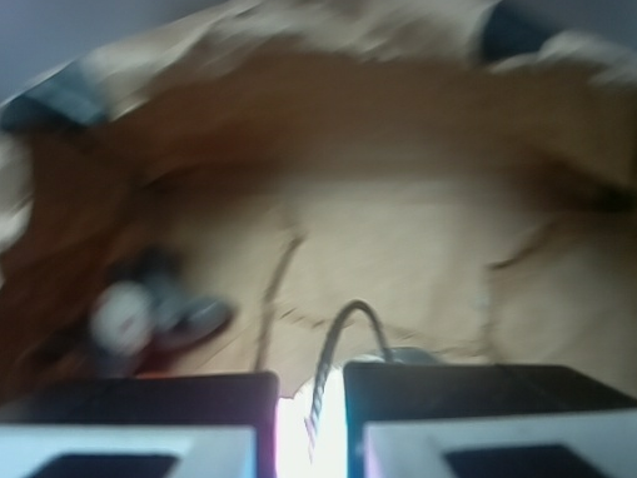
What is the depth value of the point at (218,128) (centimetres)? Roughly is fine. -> Looks like 20 cm.
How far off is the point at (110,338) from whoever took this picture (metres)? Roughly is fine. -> 0.17 m, roughly.
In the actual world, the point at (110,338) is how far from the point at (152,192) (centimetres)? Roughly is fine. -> It comes to 10 cm.
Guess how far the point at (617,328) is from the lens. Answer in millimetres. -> Somewhere near 167 mm.
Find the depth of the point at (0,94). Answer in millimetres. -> The point at (0,94) sits about 252 mm away.
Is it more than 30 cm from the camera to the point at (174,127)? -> no
